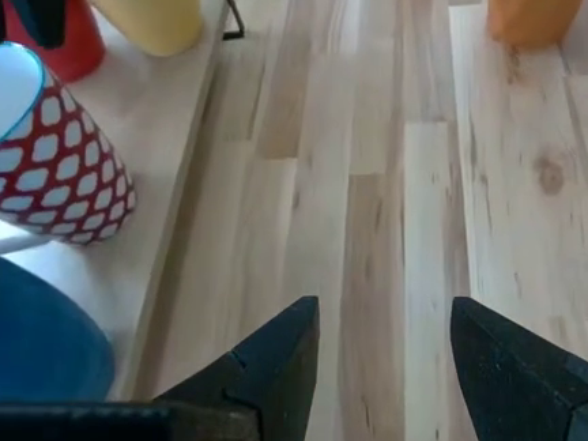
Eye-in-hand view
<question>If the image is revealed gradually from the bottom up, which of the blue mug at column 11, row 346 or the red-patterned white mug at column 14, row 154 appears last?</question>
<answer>The red-patterned white mug</answer>
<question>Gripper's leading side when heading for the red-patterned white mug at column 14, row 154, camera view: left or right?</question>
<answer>Left</answer>
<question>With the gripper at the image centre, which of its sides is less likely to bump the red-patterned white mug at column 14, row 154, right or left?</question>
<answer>Right</answer>
